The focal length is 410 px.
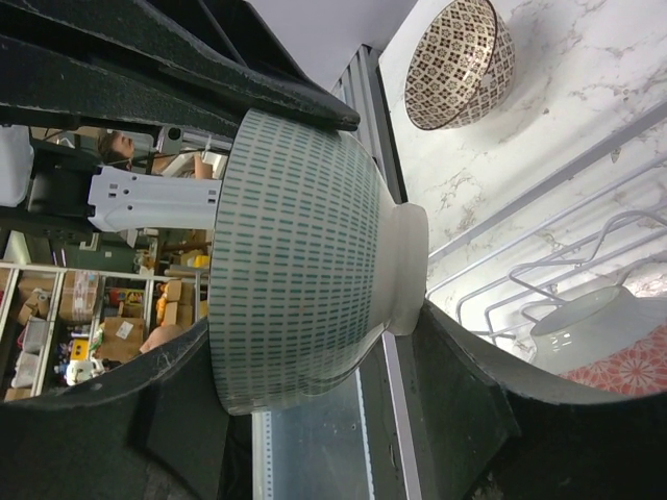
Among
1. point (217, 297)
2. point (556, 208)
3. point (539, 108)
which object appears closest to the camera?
point (217, 297)

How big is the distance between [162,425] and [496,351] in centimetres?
7.3

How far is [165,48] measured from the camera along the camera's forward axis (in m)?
0.11

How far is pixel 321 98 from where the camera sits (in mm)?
124

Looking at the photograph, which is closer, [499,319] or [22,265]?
[499,319]

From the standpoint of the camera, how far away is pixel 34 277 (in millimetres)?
3483

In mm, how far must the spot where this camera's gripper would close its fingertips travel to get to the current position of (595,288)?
229

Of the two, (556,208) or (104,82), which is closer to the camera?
(104,82)

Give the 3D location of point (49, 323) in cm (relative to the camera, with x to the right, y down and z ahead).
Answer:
(-237.3, 61.1, 339.0)

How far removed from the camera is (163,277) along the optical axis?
12.884 ft

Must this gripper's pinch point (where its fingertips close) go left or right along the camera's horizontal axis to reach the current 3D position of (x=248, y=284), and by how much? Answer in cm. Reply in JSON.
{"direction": "left", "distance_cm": 1.9}

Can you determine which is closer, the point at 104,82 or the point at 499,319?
the point at 104,82

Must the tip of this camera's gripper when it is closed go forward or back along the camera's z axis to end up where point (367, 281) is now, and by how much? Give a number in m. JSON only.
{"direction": "back", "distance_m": 0.029}

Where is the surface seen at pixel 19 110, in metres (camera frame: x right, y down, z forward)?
(-0.101, -0.045, 0.130)

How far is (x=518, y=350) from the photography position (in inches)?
13.06

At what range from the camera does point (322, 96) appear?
127 millimetres

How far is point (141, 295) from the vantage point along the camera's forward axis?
147.44 inches

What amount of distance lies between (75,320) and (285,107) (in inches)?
158.80

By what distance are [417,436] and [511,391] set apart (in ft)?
1.29

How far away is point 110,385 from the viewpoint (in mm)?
74

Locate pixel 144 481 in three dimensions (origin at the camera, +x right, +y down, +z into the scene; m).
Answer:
(-0.033, 0.041, 0.071)

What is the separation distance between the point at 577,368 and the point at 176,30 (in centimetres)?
19.2

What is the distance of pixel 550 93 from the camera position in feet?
1.10

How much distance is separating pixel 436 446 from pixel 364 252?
5.8cm

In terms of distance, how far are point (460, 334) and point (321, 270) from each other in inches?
1.56

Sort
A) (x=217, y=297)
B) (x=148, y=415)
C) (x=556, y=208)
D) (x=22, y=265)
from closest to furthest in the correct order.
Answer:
(x=148, y=415)
(x=217, y=297)
(x=556, y=208)
(x=22, y=265)

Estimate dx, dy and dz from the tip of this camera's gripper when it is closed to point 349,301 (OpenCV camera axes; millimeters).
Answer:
(7, -6, -34)
